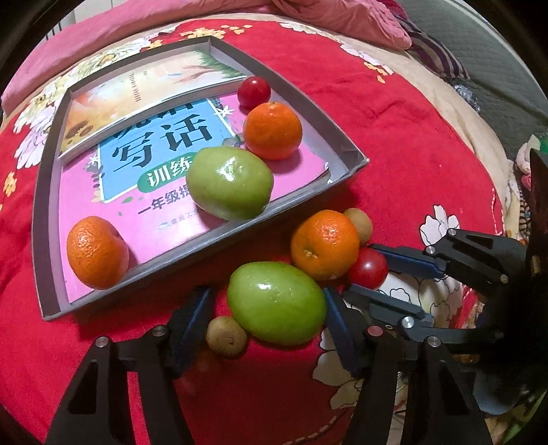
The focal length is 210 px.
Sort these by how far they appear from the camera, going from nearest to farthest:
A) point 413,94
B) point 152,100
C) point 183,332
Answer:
point 183,332 < point 152,100 < point 413,94

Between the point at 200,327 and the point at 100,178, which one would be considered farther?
the point at 100,178

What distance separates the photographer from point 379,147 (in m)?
0.177

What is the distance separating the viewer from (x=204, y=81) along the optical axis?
0.163 metres

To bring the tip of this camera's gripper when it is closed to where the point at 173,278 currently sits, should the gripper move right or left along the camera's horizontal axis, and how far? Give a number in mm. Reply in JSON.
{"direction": "left", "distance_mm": 55}

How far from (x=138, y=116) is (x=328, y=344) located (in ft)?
0.764

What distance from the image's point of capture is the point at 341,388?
10.2cm

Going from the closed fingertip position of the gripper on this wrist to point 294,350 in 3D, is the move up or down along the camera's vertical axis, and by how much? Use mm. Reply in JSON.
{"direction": "down", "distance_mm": 33}

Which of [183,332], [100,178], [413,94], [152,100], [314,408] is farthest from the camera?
[413,94]

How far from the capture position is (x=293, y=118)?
123 millimetres

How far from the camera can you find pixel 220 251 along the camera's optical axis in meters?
0.119

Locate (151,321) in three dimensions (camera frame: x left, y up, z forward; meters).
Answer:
(0.067, -0.050, 0.099)

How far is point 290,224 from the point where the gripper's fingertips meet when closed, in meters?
0.043

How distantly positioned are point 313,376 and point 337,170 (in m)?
0.140

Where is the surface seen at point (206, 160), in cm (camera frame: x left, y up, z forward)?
(3.3, 3.8, 10.2)

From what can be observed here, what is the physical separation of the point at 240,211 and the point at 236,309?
0.048 m

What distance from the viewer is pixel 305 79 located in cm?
20.1

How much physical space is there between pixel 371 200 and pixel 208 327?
0.473 ft

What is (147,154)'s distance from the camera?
0.441 ft

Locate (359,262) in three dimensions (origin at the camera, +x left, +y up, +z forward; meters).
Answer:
(-0.055, -0.017, 0.120)

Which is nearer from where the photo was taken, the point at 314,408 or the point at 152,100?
the point at 314,408

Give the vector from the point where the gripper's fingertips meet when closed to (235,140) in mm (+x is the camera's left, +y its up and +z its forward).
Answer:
(26, 108, 21)

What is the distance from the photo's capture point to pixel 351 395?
0.101 m

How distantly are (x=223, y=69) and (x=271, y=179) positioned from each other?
0.180 meters

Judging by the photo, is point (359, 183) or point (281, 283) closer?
point (281, 283)

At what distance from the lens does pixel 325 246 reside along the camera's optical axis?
10.6cm
